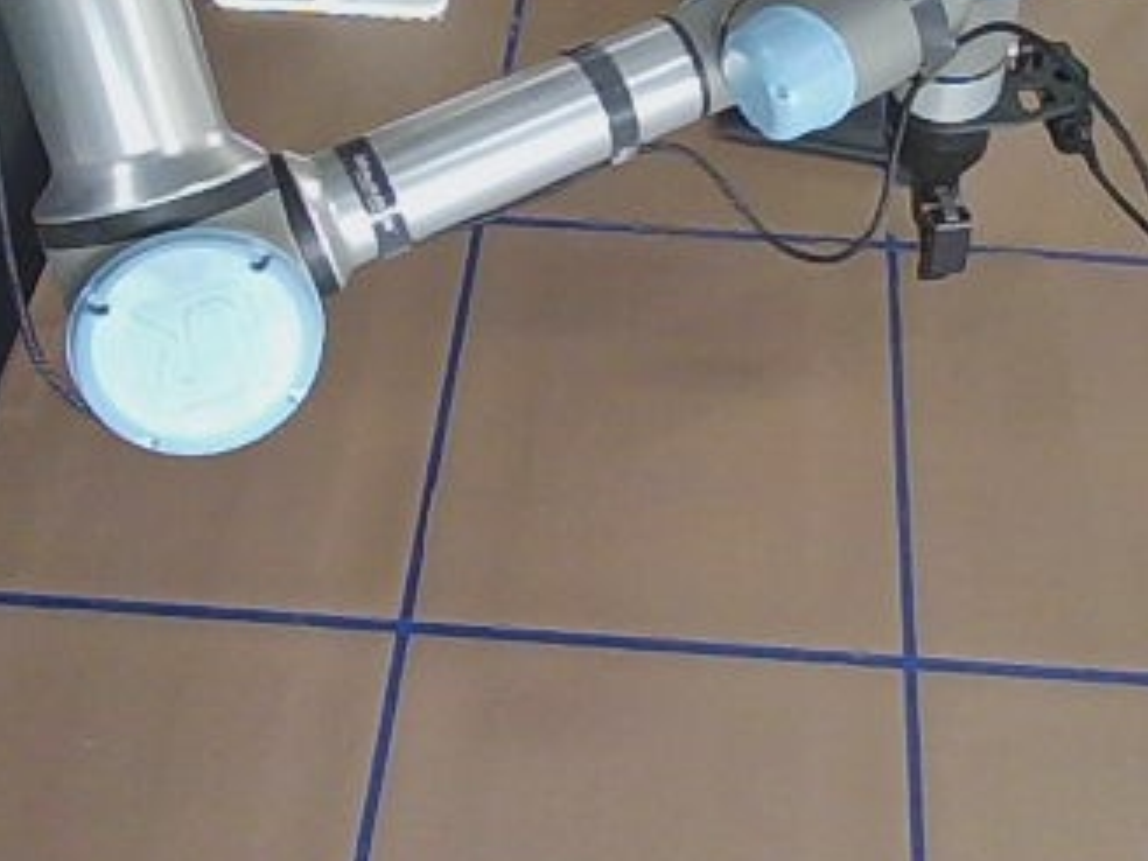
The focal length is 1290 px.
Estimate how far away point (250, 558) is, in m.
1.057
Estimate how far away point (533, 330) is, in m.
1.185
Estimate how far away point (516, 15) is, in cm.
140.8
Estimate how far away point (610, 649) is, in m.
1.009
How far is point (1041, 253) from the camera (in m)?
1.235
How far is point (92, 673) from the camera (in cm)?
100.4
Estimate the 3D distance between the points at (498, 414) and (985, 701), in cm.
46.1
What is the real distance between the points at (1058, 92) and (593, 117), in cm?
32.2
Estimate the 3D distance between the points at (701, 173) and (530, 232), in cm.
18.2
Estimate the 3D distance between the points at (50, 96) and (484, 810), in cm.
60.7
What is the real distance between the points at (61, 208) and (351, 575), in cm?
52.0
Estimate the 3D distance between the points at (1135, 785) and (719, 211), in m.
0.607
